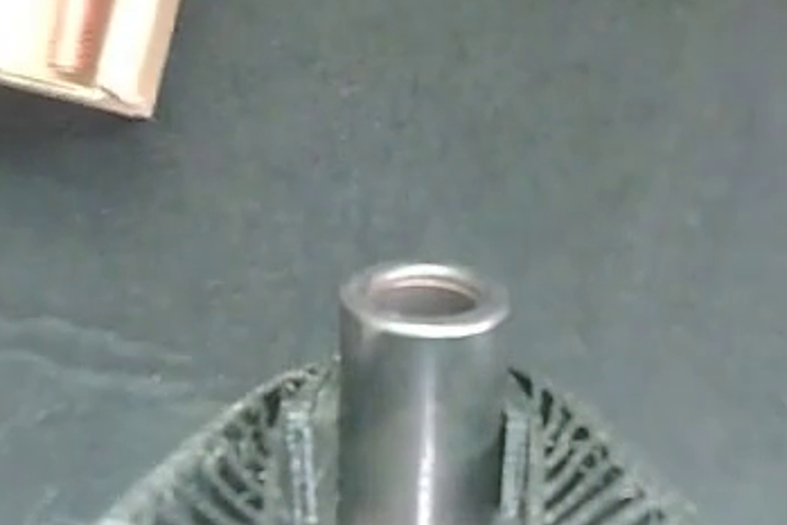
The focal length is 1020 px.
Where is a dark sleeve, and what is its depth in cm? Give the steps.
Location: (422, 406)
Endpoints: (340, 434), (502, 439)
Span in pixels = √((502 - 340)² + (439 - 434)²) = 162 px
Physical span ≈ 1.9 cm
Distance = focal length · physical span / span in pixels = 1020 · 1.9 / 162 = 12.0 cm
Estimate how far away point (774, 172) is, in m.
0.261
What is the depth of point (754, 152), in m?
0.260
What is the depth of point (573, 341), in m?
0.252
